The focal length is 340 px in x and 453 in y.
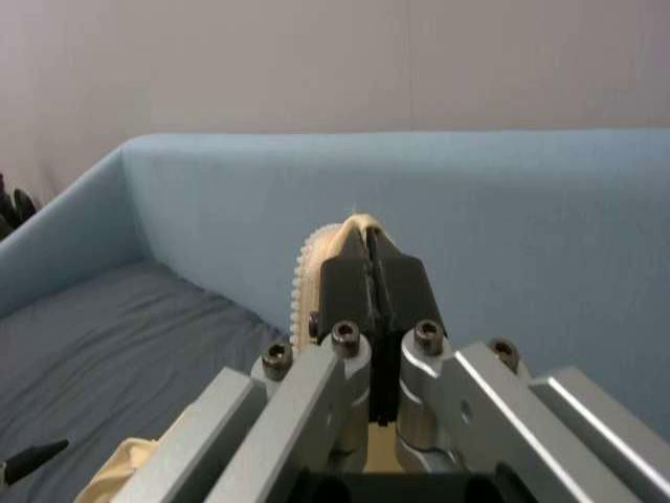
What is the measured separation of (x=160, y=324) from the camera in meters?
0.934

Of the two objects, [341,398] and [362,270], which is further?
[362,270]

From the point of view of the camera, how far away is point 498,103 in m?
0.604

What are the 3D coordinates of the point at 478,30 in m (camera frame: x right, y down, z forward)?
(0.258, -0.286, 0.589)

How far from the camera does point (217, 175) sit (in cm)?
94.9

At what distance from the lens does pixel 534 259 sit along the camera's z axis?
19.93 inches

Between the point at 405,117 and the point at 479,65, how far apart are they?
160 mm

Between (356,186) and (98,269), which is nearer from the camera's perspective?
(356,186)

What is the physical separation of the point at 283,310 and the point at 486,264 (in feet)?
1.764

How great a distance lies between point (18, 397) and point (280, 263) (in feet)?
2.035

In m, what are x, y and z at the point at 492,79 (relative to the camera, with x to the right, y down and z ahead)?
(0.286, -0.227, 0.599)

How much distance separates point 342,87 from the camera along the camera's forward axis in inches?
30.89

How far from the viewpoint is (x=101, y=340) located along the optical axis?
886 mm

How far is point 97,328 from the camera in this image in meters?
0.934

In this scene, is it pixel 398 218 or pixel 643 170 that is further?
pixel 398 218

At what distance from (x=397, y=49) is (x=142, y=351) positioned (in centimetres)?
78.3

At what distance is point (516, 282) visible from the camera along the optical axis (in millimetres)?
530

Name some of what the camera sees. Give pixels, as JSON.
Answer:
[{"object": "pinched ribbed hem", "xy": [313, 267]}]
